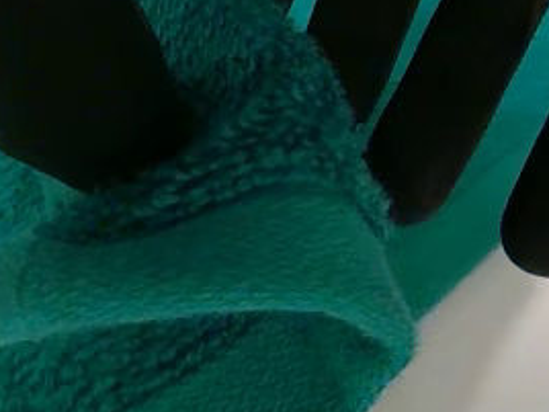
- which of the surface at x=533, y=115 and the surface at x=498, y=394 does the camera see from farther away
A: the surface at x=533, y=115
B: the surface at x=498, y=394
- A
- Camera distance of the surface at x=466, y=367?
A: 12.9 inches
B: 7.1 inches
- B
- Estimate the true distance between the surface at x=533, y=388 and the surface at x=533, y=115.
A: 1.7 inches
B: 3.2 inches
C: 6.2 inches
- B
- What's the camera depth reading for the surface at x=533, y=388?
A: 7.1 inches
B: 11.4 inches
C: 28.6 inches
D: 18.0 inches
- A
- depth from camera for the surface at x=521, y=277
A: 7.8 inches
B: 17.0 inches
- A
